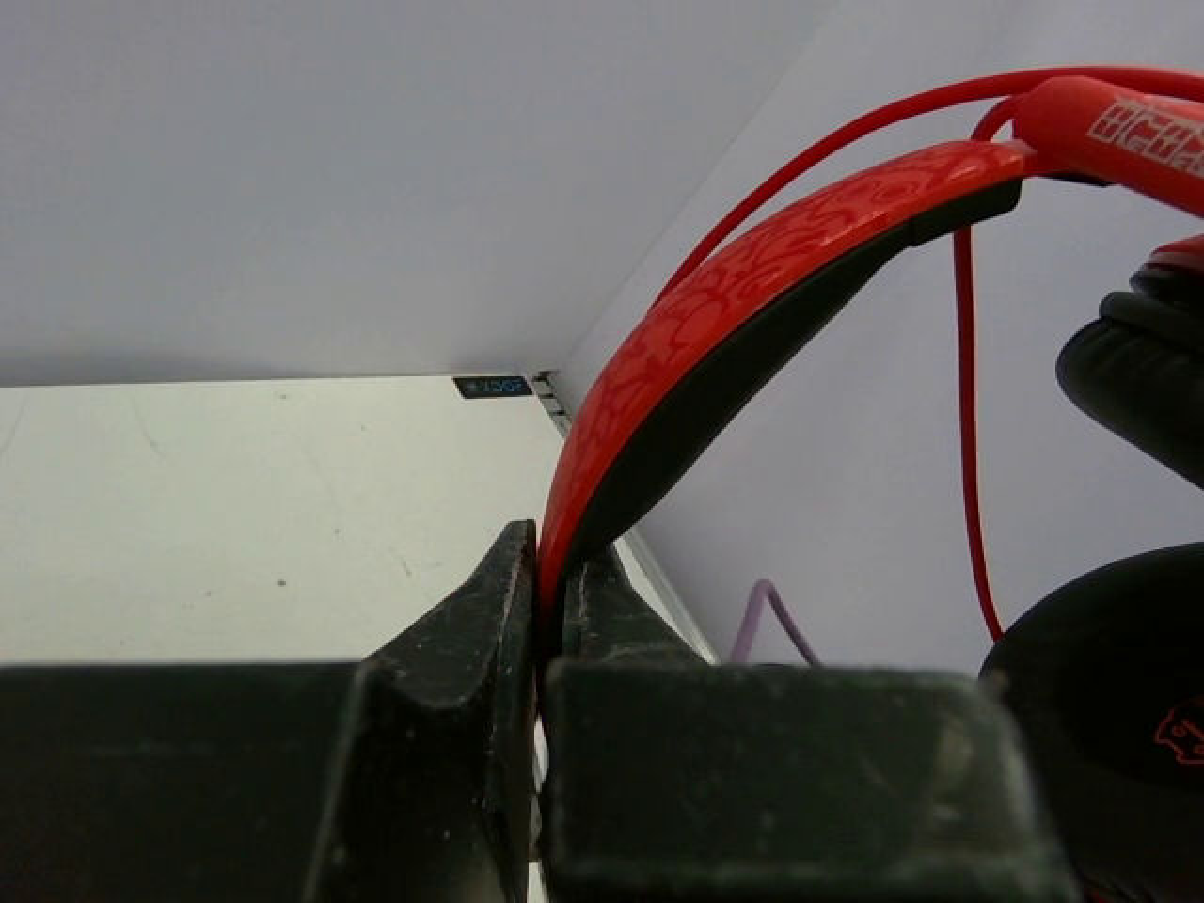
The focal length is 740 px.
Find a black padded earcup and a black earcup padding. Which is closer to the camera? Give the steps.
Black padded earcup: at (1097, 668), depth ~ 15.2 cm
Black earcup padding: at (1139, 384), depth ~ 11.9 cm
Comparison: 11.9 < 15.2
Closer: black earcup padding
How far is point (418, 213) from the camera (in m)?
0.649
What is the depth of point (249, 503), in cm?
62.7
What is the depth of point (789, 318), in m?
0.101
